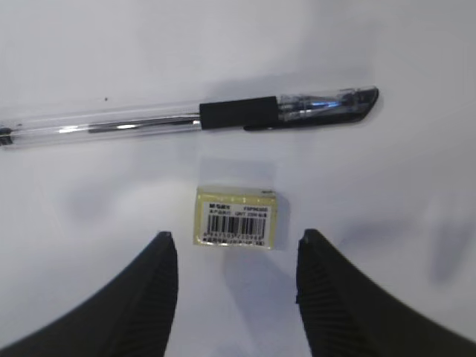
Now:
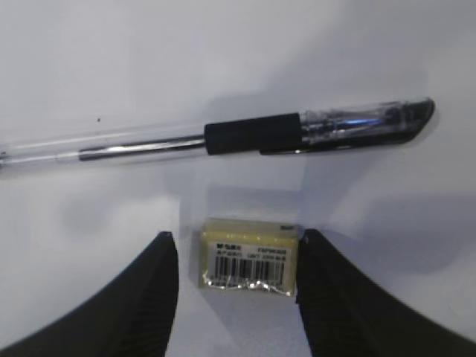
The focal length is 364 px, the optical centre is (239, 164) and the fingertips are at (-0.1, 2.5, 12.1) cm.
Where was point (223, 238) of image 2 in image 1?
[214, 199]
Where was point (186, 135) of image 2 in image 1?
[184, 113]
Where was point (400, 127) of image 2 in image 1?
[353, 109]
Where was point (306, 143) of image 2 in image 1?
[281, 120]
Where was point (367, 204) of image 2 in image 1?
[329, 173]
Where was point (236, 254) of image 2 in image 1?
[225, 213]
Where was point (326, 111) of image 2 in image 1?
[297, 95]
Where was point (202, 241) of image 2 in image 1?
[197, 202]
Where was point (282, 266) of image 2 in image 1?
[264, 222]
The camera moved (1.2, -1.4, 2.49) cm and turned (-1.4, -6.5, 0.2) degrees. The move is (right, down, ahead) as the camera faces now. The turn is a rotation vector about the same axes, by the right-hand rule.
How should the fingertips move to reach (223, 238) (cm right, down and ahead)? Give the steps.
Match in image 1: (214, 199)
Lens distortion: small
Corrected for the turn = (214, 199) rotated by (1.4, 6.5, -0.2) degrees = (255, 190)
Shift in y = 190 - 238 = -48 px
Pixels from centre = 190 - 164 = 26 px
Depth = (focal length · move down - pixels from centre · move ahead) / shift = (364 · (-1.4) - 26 · 2.49) / (-48) = (-509.6 - 64.74) / (-48) = -574.34 / (-48) = 12.0 cm
Right of the camera = (x - centre x) · depth / focal length = (223 - 239) · 12.0 / 364 = -0.5 cm
Down from the camera = (y - centre y) · depth / focal length = (238 - 164) · 12.0 / 364 = 2.4 cm
Offset = (right, down, depth) - fingertips = (-0.5, 2.4, 12.0) - (-0.1, 2.5, 12.1) = (-0.4, -0.1, -0.1) cm
Is that point where the fingertips would close? yes
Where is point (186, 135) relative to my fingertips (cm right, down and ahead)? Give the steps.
Match in image 1: (184, 113)
Lens distortion: small
Corrected for the turn = (184, 113) rotated by (1.4, 6.5, -0.2) degrees = (225, 105)
Shift in x = 225 - 186 = 39 px
Pixels from centre = 225 - 239 = -14 px
Depth = (focal length · move right - pixels from centre · move ahead) / shift = (364 · 1.2 - (-14) · 2.49) / 39 = (436.8 - (-34.86)) / 39 = 471.66 / 39 = 12.1 cm
Right of the camera = (x - centre x) · depth / focal length = (186 - 239) · 12.1 / 364 = -1.8 cm
Down from the camera = (y - centre y) · depth / focal length = (135 - 164) · 12.1 / 364 = -1.0 cm
Offset = (right, down, depth) - fingertips = (-1.8, -1.0, 12.1) - (-0.1, 2.5, 12.1) = (-1.7, -3.5, 0.0) cm
Is that point where the fingertips would close? no
